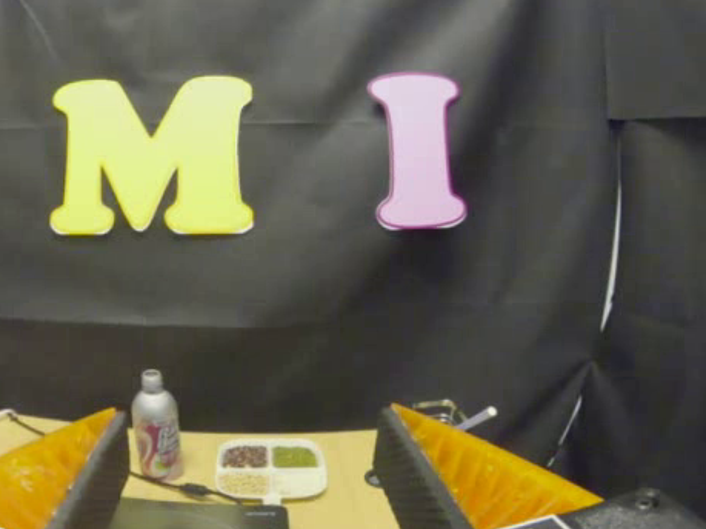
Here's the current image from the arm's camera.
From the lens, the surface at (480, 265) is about 92.2 centimetres away.
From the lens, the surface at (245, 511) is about 52.1 centimetres away.
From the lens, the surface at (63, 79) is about 70.9 centimetres away.
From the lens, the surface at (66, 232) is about 75.2 centimetres away.
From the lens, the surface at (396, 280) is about 89.4 centimetres away.
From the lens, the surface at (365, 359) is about 91.1 centimetres away.
